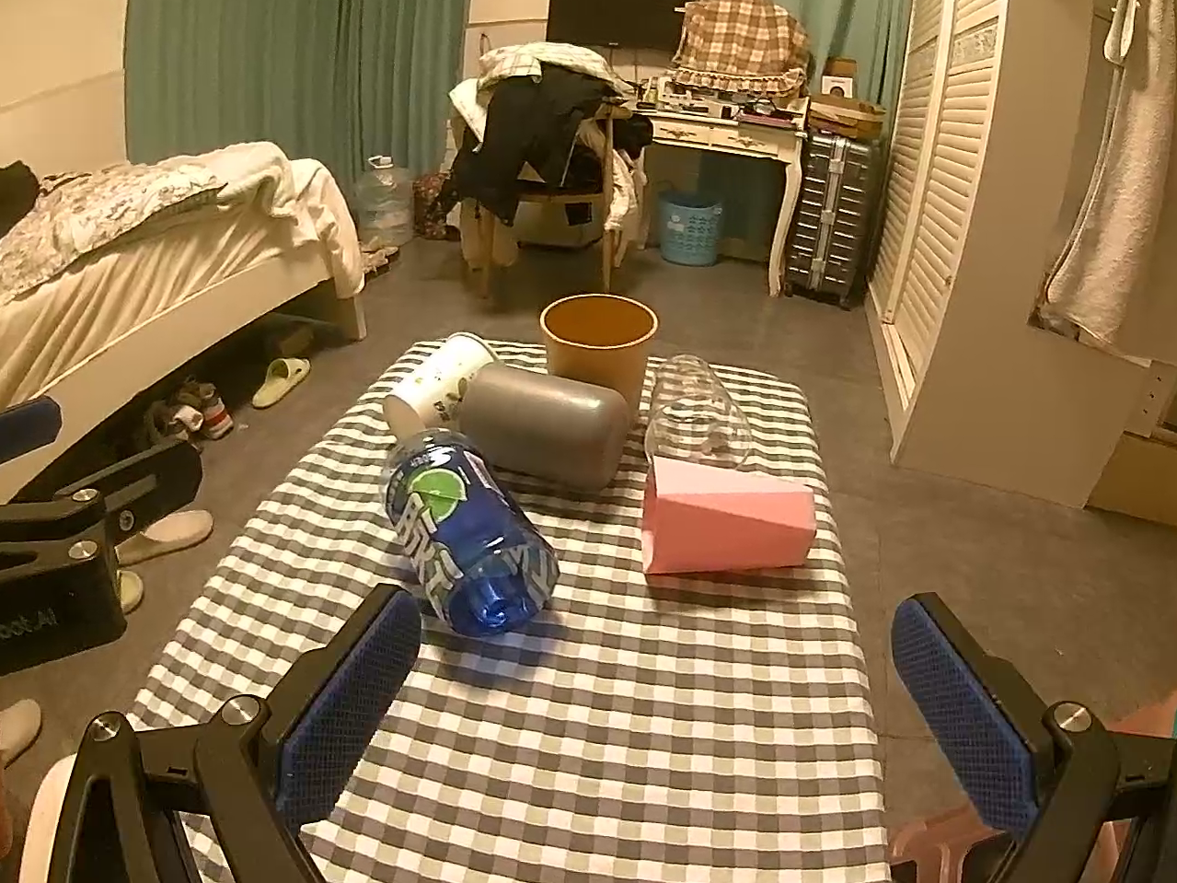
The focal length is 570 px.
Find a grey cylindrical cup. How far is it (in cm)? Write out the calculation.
Position in the image: (564, 430)
Opposite edges: (461, 406), (623, 445)
Apparent size = √((623 - 461)² + (445 - 406)²) = 167 px
Actual size ≈ 11.1 cm
Distance from the camera = focal length · actual size / apparent size = 570 · 11.1 / 167 = 37.9 cm
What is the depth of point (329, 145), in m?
2.825
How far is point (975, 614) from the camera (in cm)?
95.5
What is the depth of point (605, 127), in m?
1.723
